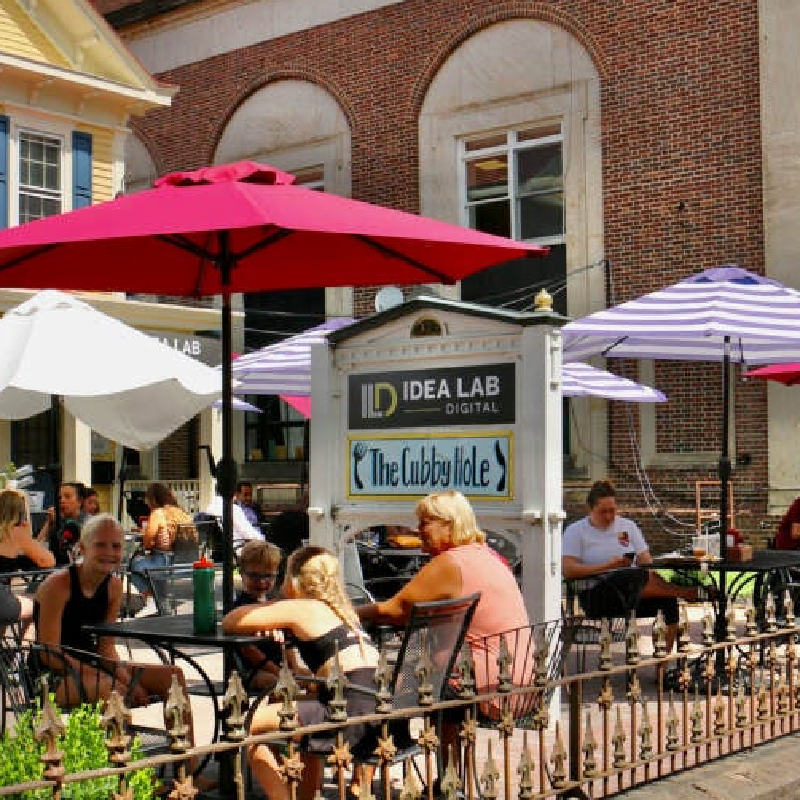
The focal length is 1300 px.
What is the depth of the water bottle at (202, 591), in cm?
578.1
